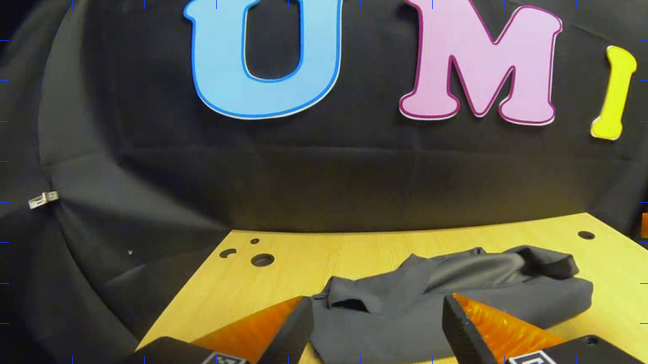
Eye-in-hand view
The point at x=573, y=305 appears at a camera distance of 271 mm.
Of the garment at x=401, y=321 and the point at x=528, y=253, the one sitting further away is the point at x=528, y=253.
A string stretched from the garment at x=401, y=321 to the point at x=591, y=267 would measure 459 mm.
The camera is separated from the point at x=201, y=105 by 490 mm.
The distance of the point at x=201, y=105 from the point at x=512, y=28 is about 637 mm.
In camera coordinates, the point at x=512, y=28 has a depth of 347 mm.
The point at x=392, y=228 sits 628 mm from the camera.
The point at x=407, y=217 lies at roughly 609 mm from the camera.
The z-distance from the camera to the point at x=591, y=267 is 342 mm.
